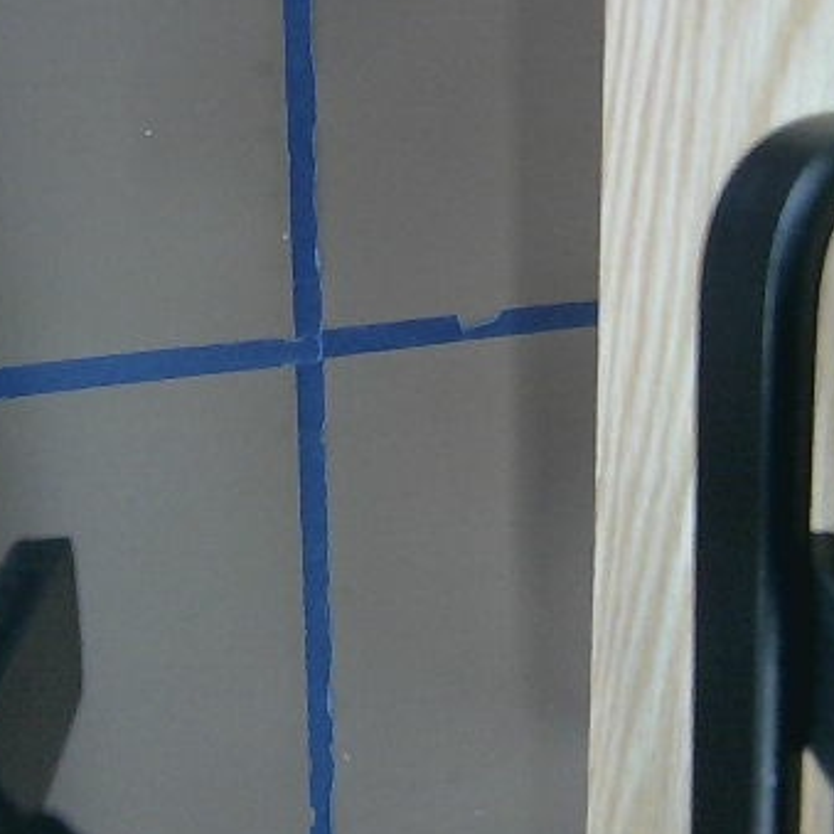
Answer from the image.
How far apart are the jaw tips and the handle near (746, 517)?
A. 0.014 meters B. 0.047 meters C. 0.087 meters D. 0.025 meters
B. 0.047 meters
